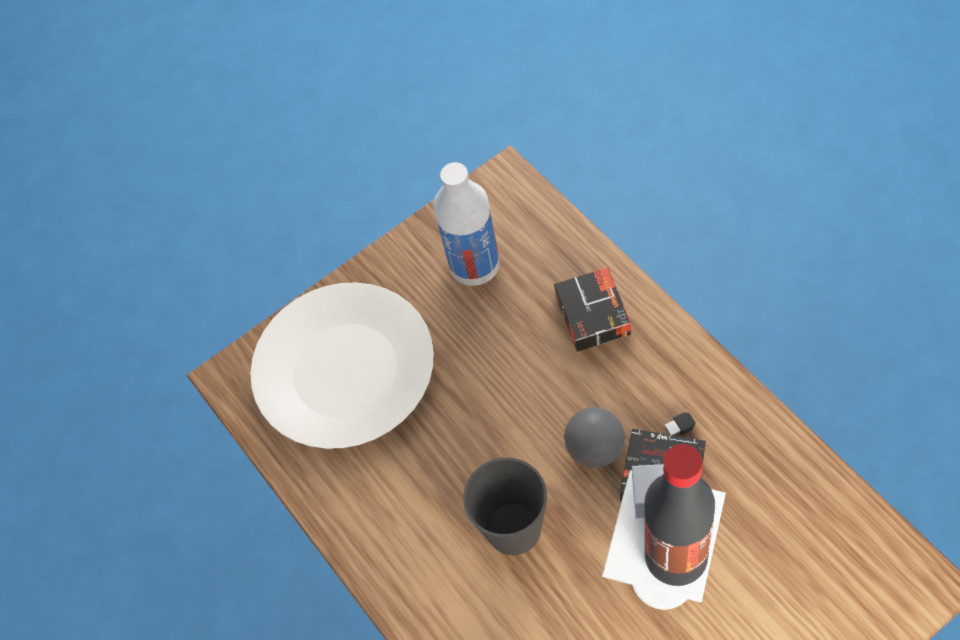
### How far into the scene is the plate at (342, 365), counting from the camera? (Unit: m) Return JSON.
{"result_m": 1.48}

### How far into the scene is the bottle at (678, 519), counting from the camera? (Unit: m) Return JSON.
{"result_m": 1.03}

### How far into the scene is pixel (676, 493), counting from the camera? (Unit: m) Return JSON.
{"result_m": 1.00}

### How far into the scene is the cup at (507, 504), counting from the camera? (Unit: m) Return JSON.
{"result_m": 1.37}

